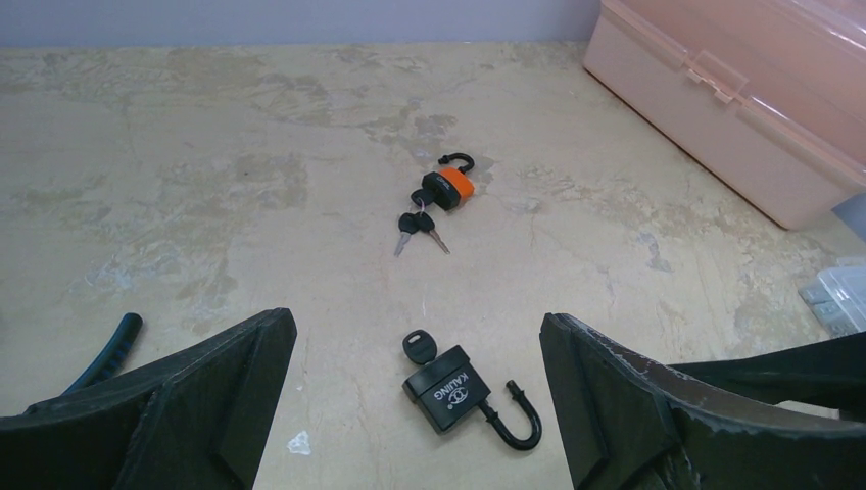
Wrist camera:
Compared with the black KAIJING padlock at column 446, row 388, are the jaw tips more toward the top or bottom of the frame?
top

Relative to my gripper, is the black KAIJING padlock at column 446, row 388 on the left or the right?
right

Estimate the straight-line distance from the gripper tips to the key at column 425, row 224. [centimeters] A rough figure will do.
32 centimeters

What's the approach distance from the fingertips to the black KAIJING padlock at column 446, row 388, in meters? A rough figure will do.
0.07 meters

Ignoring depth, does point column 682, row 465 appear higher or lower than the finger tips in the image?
lower

